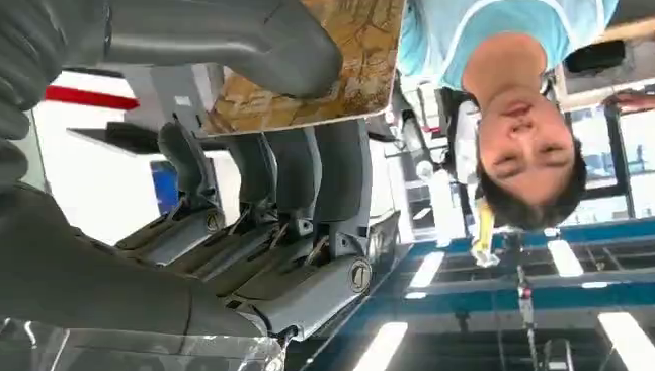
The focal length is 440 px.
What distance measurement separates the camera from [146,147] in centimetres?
121.7

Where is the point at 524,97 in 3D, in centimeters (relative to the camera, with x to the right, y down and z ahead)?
(31.6, -14.0, 69.5)

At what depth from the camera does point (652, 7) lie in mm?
2251

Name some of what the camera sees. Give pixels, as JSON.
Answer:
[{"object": "card", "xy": [370, 27]}]

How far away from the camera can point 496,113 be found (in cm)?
71.5

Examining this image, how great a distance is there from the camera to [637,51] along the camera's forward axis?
2445mm

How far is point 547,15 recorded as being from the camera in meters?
0.710

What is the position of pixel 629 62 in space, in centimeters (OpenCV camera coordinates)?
(174.0, -71.0, 248.3)

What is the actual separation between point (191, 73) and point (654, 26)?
7.754 feet

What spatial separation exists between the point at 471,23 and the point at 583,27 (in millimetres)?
203

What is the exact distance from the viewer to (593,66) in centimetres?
245.7

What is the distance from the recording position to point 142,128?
1.326 metres

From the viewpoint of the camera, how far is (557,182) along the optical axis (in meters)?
0.687

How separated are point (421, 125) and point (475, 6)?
4.938 ft
